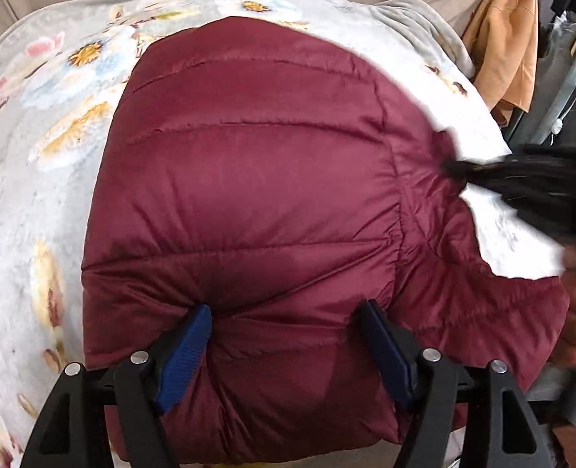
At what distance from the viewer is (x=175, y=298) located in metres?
0.102

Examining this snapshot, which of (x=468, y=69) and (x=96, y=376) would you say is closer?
(x=96, y=376)

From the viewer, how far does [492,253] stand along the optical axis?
241 millimetres

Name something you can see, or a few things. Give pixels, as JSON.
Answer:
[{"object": "orange cloth", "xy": [506, 63]}, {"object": "jacket", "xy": [252, 200]}, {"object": "floral blanket", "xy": [15, 200]}]

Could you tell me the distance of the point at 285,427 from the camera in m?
0.093

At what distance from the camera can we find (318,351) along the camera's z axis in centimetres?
10.9

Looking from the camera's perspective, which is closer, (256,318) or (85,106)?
(256,318)

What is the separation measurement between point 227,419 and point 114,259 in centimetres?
9.0

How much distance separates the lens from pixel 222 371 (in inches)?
4.16

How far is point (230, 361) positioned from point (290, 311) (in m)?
0.038

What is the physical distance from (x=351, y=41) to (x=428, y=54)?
237 mm

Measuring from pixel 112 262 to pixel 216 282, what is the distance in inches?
1.99

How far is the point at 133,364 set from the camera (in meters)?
0.063

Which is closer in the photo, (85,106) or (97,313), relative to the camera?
(97,313)

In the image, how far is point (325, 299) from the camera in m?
0.112

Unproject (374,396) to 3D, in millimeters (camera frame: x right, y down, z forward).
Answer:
(41, 76, 98)

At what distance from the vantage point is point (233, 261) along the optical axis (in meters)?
0.106

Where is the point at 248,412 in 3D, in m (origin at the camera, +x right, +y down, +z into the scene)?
(-0.018, 0.082, 0.096)
